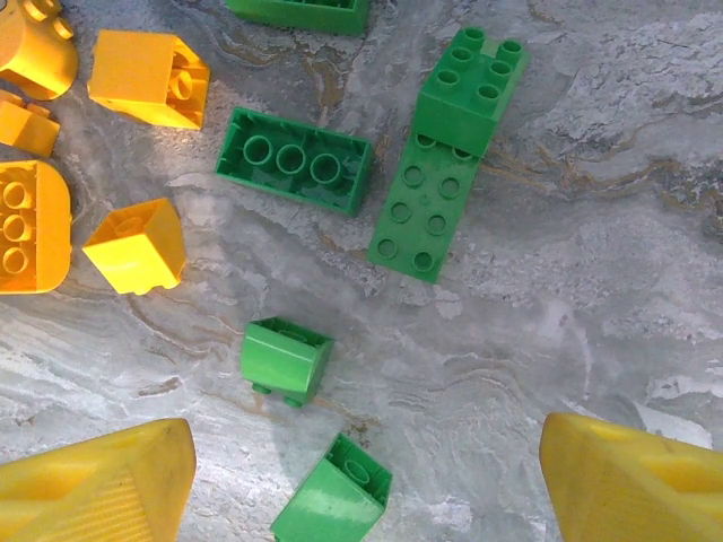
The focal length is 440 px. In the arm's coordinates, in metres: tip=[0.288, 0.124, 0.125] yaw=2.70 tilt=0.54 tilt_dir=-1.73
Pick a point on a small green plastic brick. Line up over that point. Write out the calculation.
Small green plastic brick: at (337, 505)
Where the gripper would land: (407, 366)
Gap right in the image ≈ -0.027 m
Gap up in the image ≈ -0.051 m
Image right, in the arm's axes = (cos(yaw), sin(yaw)) = (cos(2.70), sin(2.70)) = (-0.904, 0.427)
Image up, in the arm's axes = (-sin(yaw), cos(yaw)) = (-0.427, -0.904)
Move = gap right × image right + gap up × image up = -0.027 × (-0.904, 0.427) + (-0.051) × (-0.427, -0.904) = (0.046, 0.035) m
Goal = tip + move = (0.288, 0.124) + (0.046, 0.035) = (0.334, 0.159) m
Length of the move = √(0.046² + 0.035²) = 0.058 m
Lined up before moving (within 0.02 m)? 0.058 ≥ 0.02, so no
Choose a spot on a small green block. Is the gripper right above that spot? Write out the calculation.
Small green block: at (324, 16)
Where the gripper would land: (407, 366)
Gap right in the image ≈ -0.031 m
Gap up in the image ≈ 0.157 m
Image right, in the arm's axes = (cos(yaw), sin(yaw)) = (cos(2.70), sin(2.70)) = (-0.904, 0.427)
Image up, in the arm's axes = (-sin(yaw), cos(yaw)) = (-0.427, -0.904)
Move = gap right × image right + gap up × image up = -0.031 × (-0.904, 0.427) + 0.157 × (-0.427, -0.904) = (-0.039, -0.155) m
Goal = tip + move = (0.288, 0.124) + (-0.039, -0.155) = (0.249, -0.031) m
Length of the move = √((-0.039)² + (-0.155)²) = 0.160 m
Lined up (within 0.02 m)? 0.160 ≥ 0.02, so no
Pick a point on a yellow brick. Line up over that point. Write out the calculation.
Yellow brick: at (149, 78)
Where the gripper would land: (407, 366)
Gap right in the image ≈ -0.106 m
Gap up in the image ≈ 0.129 m
Image right, in the arm's axes = (cos(yaw), sin(yaw)) = (cos(2.70), sin(2.70)) = (-0.904, 0.427)
Image up, in the arm's axes = (-sin(yaw), cos(yaw)) = (-0.427, -0.904)
Move = gap right × image right + gap up × image up = -0.106 × (-0.904, 0.427) + 0.129 × (-0.427, -0.904) = (0.041, -0.162) m
Goal = tip + move = (0.288, 0.124) + (0.041, -0.162) = (0.329, -0.038) m
Length of the move = √(0.041² + (-0.162)²) = 0.167 m
Lined up before moving (within 0.02 m)? 0.167 ≥ 0.02, so no
